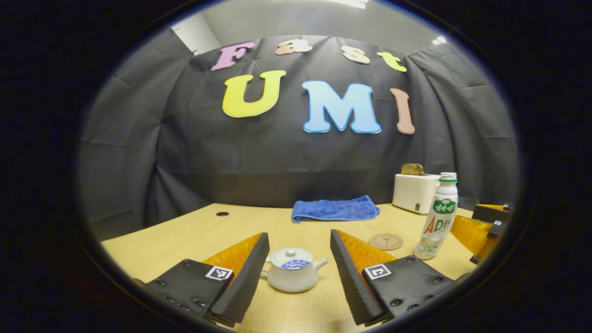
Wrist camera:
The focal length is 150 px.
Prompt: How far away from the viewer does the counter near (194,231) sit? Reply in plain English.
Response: About 0.334 meters.

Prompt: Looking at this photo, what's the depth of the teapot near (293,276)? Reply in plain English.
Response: Maybe 0.150 meters.

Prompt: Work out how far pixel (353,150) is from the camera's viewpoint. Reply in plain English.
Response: Close to 0.618 meters.

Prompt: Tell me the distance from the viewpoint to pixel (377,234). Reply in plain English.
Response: It's 0.333 meters away.

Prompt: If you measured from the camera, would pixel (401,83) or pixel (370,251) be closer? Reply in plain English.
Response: It looks like pixel (370,251) is nearer.

